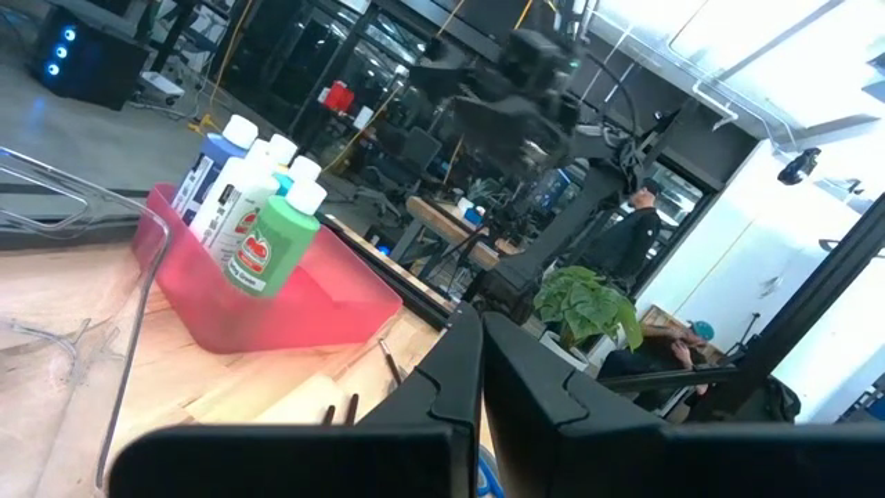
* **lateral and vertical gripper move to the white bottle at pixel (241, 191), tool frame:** 18.9cm left and 2.7cm down
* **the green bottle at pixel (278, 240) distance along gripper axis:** 25.3cm
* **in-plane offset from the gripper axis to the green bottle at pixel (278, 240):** 14.9cm left and 6.0cm down
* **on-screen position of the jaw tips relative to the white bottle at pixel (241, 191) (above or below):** Below
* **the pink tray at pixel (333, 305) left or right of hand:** Left
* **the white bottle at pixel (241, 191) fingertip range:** 34.4cm
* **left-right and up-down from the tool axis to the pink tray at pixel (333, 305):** 12.6cm left and 15.1cm down
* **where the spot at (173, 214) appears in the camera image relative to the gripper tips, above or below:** Above
